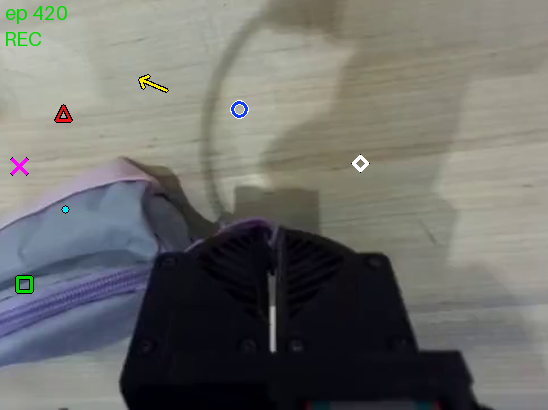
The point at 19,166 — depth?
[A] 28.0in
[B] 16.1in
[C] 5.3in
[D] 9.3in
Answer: D
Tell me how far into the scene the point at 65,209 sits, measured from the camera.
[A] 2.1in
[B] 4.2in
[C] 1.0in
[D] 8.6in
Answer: D
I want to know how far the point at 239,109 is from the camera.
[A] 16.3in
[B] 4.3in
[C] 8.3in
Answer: C
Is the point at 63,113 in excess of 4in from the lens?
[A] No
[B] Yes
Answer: B
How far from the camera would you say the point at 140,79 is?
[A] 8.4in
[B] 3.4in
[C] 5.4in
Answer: A
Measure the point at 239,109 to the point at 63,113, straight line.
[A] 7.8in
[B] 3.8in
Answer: B
